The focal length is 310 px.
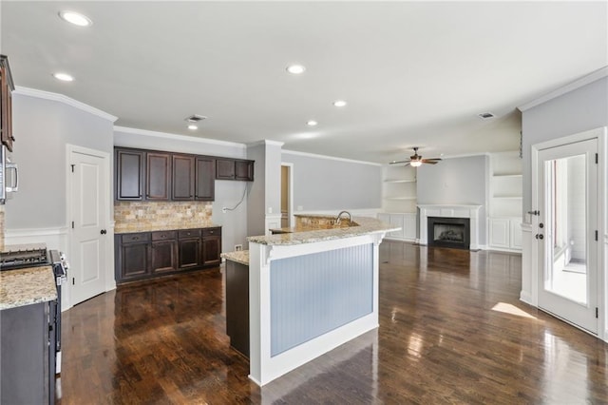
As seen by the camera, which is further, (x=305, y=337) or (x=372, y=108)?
(x=372, y=108)

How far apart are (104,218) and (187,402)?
342 cm

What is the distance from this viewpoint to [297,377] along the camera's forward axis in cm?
238

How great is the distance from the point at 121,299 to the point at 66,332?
103 cm

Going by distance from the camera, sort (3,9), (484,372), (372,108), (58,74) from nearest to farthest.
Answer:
1. (3,9)
2. (484,372)
3. (58,74)
4. (372,108)

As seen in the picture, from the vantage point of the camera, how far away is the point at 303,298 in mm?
2613

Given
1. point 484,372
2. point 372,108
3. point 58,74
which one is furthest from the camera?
point 372,108

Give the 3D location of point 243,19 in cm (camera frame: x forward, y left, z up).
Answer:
(212, 41, 125)

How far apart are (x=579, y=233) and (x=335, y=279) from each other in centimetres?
275

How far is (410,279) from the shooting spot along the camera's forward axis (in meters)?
5.23

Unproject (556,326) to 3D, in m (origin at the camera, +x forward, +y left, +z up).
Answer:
(3.33, -2.72, -1.34)

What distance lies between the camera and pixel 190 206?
611 cm

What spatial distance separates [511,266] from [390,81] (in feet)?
16.8

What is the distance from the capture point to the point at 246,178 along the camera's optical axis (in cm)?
655

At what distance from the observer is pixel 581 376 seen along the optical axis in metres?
2.38

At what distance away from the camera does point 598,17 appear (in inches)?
83.5

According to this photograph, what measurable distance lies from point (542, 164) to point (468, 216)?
16.1 ft

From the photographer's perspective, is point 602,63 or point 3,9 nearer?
point 3,9

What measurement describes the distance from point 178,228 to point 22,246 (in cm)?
263

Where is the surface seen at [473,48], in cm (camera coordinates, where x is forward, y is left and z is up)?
(250, -137, 125)

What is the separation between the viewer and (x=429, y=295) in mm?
4406

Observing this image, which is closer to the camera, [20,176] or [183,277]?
[20,176]

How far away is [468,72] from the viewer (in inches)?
118
